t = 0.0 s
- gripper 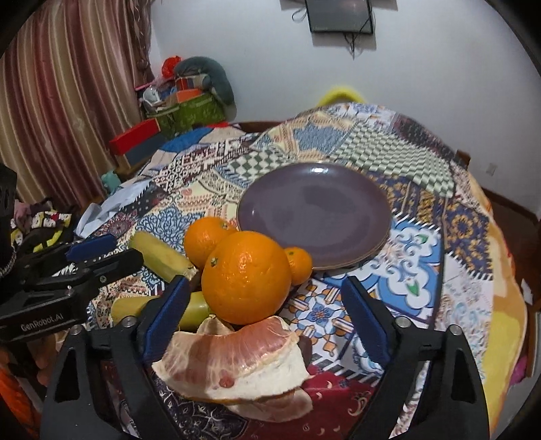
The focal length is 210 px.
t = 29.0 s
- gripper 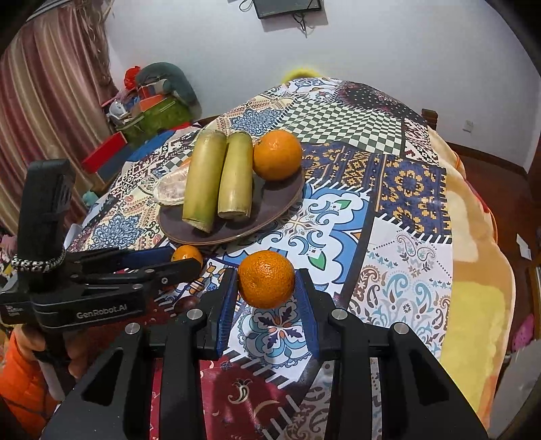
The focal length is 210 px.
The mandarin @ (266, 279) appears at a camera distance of 11 centimeters.
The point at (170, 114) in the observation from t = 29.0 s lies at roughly 137 centimeters from the camera.
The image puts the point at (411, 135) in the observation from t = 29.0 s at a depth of 32 centimeters.
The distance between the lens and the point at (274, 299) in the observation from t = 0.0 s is 13 centimeters.
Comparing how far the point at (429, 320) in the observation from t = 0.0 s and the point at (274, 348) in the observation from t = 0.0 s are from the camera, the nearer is the point at (274, 348) in the observation from t = 0.0 s.
